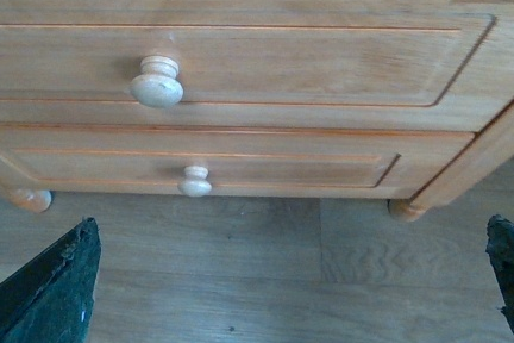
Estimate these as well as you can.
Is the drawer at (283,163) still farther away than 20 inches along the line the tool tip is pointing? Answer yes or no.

No.

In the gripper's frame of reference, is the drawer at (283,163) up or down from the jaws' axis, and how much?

Down: 5.1 inches.

